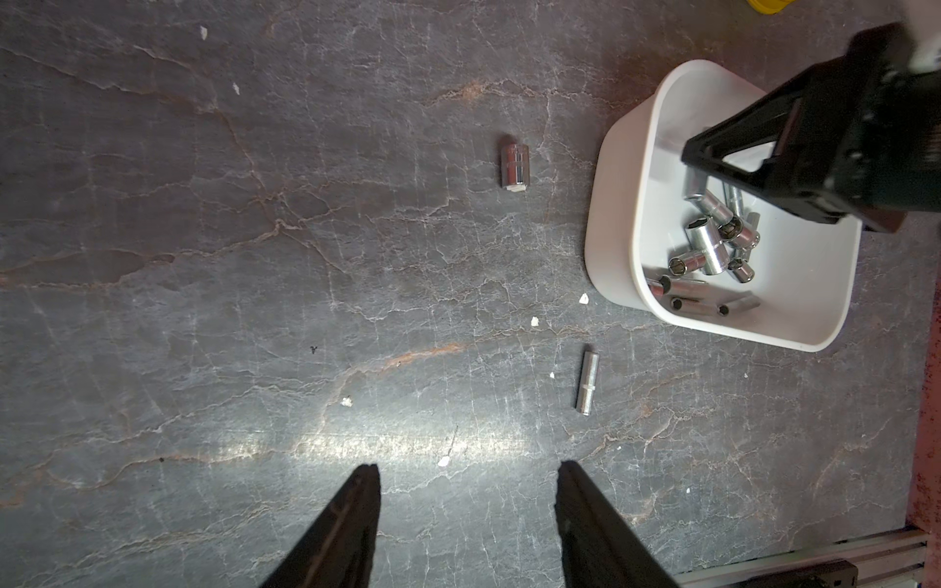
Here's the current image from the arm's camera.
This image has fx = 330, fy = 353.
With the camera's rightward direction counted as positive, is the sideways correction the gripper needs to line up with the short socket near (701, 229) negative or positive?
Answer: positive
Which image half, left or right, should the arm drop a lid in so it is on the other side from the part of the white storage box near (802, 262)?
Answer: left
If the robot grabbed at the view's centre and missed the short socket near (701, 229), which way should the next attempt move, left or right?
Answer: right
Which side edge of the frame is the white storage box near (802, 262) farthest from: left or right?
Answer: left
